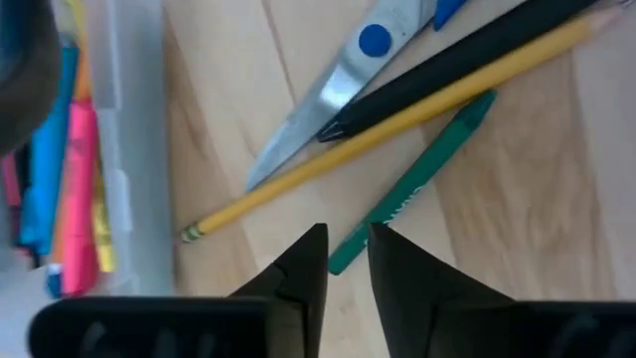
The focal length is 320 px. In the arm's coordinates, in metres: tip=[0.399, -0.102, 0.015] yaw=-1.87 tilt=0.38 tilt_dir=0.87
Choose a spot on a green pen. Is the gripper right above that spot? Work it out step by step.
Green pen: pixel (418, 179)
Spot straight below the gripper: (365, 220)
Error right in the picture ≈ 0.019 m
Error up in the picture ≈ 0.019 m
Picture right, in the arm's axes = (cos(yaw), sin(yaw)) = (cos(-1.87), sin(-1.87)) = (-0.295, -0.956)
Picture up, in the arm's axes = (-sin(yaw), cos(yaw)) = (0.956, -0.295)
Move = error right * picture right + error up * picture up = 0.019 * (-0.295, -0.956) + 0.019 * (0.956, -0.295) = (0.013, -0.024) m
Goal = tip + move = (0.399, -0.102) + (0.013, -0.024) = (0.412, -0.126) m
Length of the move = sqrt(0.013^2 + (-0.024)^2) = 0.027 m
Lined up (within 0.02 m)? 0.027 >= 0.02, so no
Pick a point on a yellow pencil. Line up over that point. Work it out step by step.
Yellow pencil: pixel (398, 119)
Spot straight below the gripper: (365, 220)
Error right in the picture ≈ 0.012 m
Error up in the picture ≈ 0.039 m
Picture right, in the arm's axes = (cos(yaw), sin(yaw)) = (cos(-1.87), sin(-1.87)) = (-0.295, -0.956)
Picture up, in the arm's axes = (-sin(yaw), cos(yaw)) = (0.956, -0.295)
Move = error right * picture right + error up * picture up = 0.012 * (-0.295, -0.956) + 0.039 * (0.956, -0.295) = (0.034, -0.023) m
Goal = tip + move = (0.399, -0.102) + (0.034, -0.023) = (0.433, -0.125) m
Length of the move = sqrt(0.034^2 + (-0.023)^2) = 0.041 m
Lined up before the move (within 0.02 m)? 0.041 >= 0.02, so no
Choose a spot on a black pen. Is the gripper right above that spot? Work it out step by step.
Black pen: pixel (457, 70)
Spot straight below the gripper: (365, 220)
Error right in the picture ≈ 0.030 m
Error up in the picture ≈ 0.055 m
Picture right, in the arm's axes = (cos(yaw), sin(yaw)) = (cos(-1.87), sin(-1.87)) = (-0.295, -0.956)
Picture up, in the arm's axes = (-sin(yaw), cos(yaw)) = (0.956, -0.295)
Move = error right * picture right + error up * picture up = 0.030 * (-0.295, -0.956) + 0.055 * (0.956, -0.295) = (0.044, -0.045) m
Goal = tip + move = (0.399, -0.102) + (0.044, -0.045) = (0.443, -0.147) m
Length of the move = sqrt(0.044^2 + (-0.045)^2) = 0.063 m
Lined up (within 0.02 m)? 0.063 >= 0.02, so no
